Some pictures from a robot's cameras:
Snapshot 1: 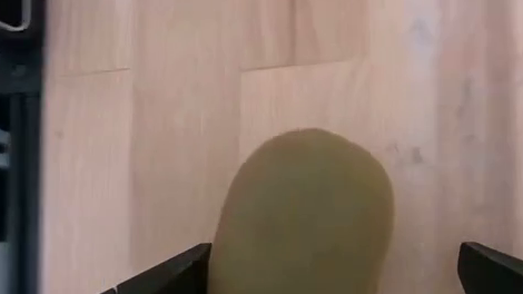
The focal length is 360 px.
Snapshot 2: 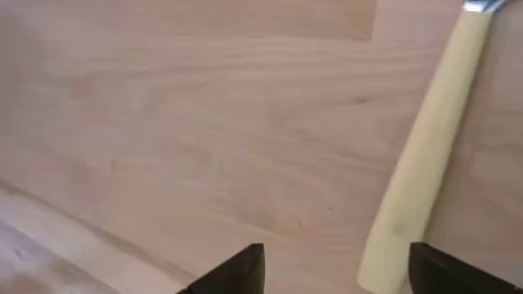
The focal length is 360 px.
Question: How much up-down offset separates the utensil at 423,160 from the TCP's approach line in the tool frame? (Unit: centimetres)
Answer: up 1.9

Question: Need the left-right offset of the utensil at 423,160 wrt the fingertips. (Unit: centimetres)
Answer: right 3.8

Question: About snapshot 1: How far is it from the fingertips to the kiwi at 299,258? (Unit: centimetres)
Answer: 2.5

